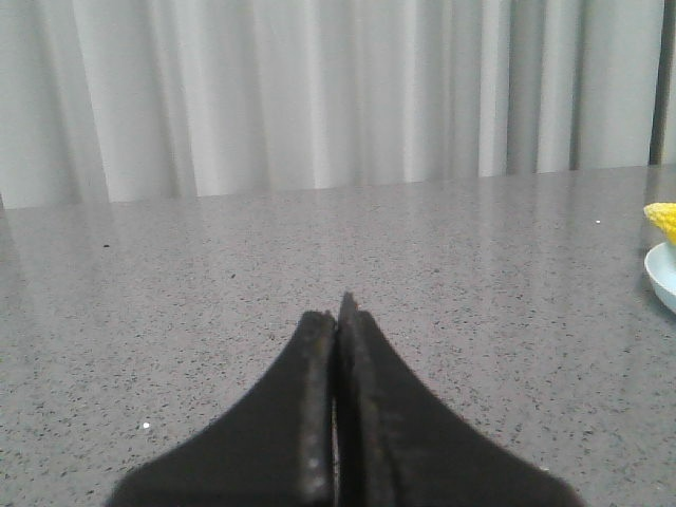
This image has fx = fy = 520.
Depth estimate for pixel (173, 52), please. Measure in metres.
Roughly 0.716 m.
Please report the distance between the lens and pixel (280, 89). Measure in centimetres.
Roughly 72.8 cm.
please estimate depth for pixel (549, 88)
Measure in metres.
Roughly 0.742 m.
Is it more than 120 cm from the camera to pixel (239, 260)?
No.
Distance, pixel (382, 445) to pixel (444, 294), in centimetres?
Roughly 33.0 cm.
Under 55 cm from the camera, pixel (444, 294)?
Yes.
